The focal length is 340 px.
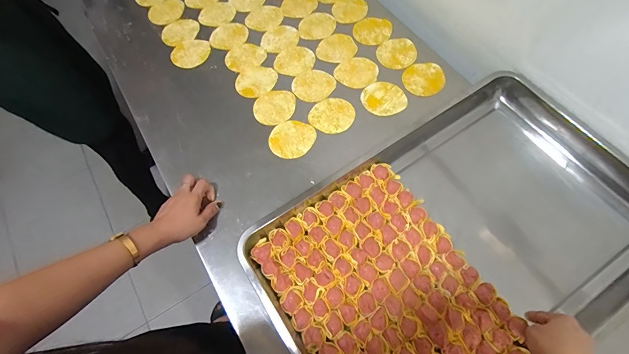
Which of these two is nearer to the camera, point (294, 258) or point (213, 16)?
point (294, 258)

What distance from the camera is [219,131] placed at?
655 mm

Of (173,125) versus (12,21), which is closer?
(173,125)

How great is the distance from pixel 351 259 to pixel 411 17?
641 millimetres

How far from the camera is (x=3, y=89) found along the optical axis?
985 mm

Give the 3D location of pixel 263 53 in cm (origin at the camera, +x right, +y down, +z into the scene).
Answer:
(-11.1, -27.0, 73.3)

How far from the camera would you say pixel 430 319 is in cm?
47.0

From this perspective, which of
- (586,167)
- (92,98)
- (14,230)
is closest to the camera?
(586,167)

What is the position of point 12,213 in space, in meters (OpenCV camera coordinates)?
(-1.384, 0.169, 1.541)

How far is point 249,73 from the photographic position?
2.335 ft

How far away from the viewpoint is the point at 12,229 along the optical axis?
1552mm

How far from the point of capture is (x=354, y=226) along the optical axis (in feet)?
1.737

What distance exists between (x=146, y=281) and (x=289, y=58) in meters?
0.984

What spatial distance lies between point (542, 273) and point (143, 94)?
80.1 centimetres

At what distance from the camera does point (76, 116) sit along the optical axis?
119.8 centimetres

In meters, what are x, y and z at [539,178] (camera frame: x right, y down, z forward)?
(0.396, 0.002, 0.593)

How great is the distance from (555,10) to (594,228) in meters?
0.359

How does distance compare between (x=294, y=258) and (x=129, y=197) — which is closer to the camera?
(x=294, y=258)

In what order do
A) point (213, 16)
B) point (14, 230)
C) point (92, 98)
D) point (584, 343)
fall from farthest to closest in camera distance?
point (14, 230)
point (92, 98)
point (213, 16)
point (584, 343)

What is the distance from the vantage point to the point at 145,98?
0.697 m

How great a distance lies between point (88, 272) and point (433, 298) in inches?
17.82

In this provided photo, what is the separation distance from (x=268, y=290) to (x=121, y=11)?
74.9cm

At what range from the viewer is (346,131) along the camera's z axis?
2.095ft
